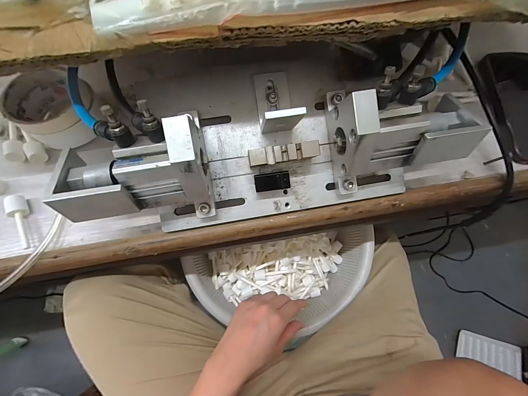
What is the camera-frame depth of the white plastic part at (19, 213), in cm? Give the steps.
Opposite edges: (11, 195), (29, 248)
Real span across the line of sight ≈ 6.3 cm
Span in the image = √((29 - 11)² + (248 - 195)²) = 56 px
Focal length ≈ 240 px
Depth = focal length · real span / span in the image = 240 · 6.3 / 56 = 27.0 cm
